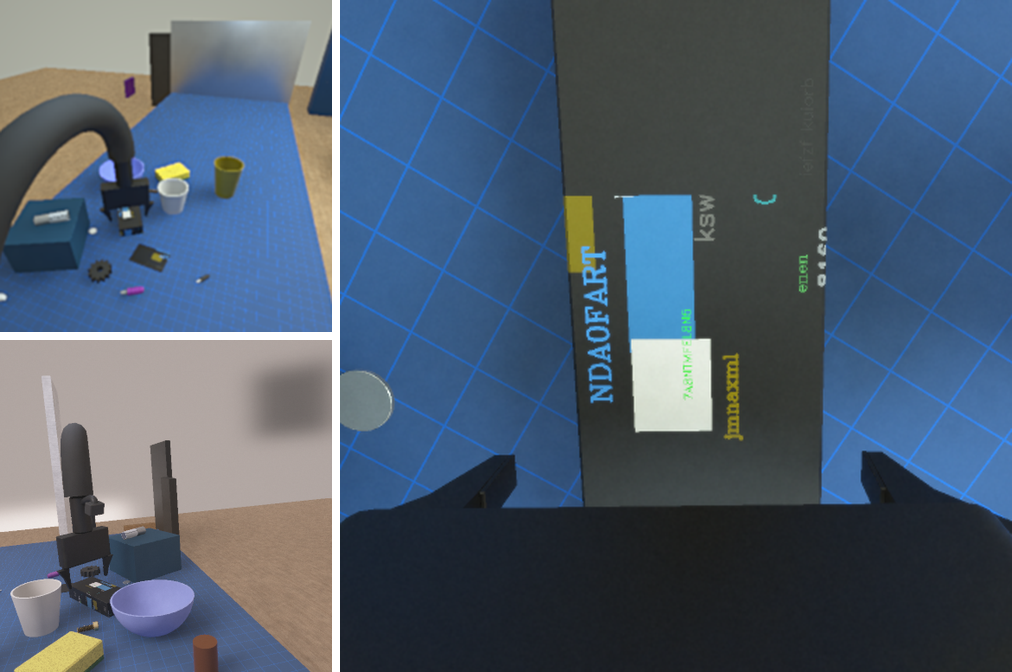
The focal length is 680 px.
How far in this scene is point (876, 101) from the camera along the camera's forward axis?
17.8cm

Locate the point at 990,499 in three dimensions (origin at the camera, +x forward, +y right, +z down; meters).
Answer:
(0.199, 0.097, 0.050)

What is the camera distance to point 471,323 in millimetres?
201

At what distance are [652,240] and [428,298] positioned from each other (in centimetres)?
7.6

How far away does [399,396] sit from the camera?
208 mm

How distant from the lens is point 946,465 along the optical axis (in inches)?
7.81

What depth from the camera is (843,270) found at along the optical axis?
7.42 inches

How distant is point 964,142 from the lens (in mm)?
178

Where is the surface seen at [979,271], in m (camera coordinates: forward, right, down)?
(0.185, 0.087, -0.018)

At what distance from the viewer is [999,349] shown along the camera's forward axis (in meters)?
0.189

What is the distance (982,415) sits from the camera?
194 mm

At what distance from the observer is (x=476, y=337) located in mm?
202

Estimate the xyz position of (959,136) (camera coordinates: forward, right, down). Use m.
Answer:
(0.178, 0.077, -0.054)

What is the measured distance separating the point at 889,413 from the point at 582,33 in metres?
0.131

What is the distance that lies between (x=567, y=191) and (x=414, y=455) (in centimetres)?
10.1

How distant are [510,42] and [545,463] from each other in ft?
0.387
